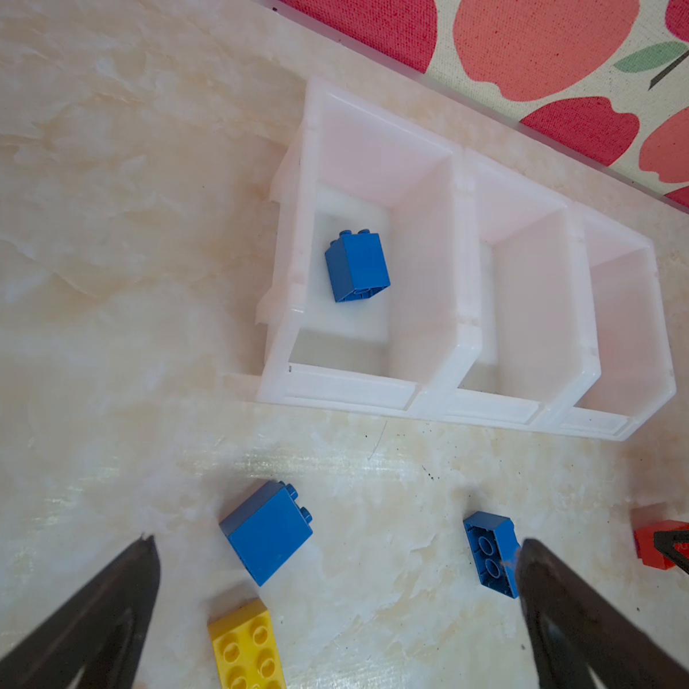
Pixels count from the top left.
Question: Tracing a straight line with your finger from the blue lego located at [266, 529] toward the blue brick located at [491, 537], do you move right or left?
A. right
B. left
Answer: A

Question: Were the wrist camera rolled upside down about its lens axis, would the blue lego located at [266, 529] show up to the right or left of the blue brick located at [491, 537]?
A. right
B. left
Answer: A

